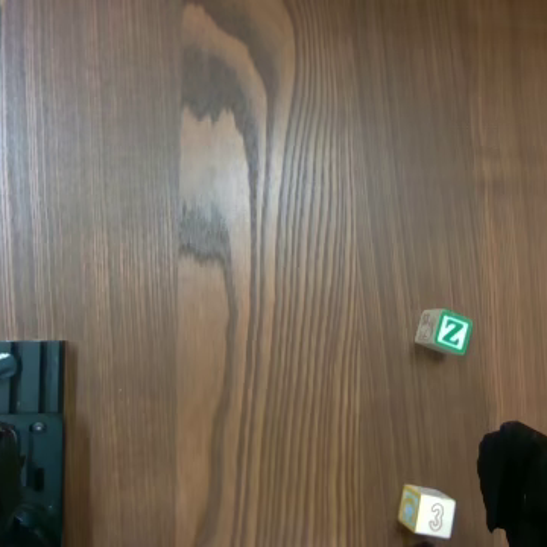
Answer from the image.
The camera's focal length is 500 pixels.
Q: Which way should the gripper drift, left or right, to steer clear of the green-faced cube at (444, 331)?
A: Left
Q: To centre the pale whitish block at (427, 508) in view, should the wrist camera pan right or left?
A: Right
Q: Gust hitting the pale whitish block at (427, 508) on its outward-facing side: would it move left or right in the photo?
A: Left
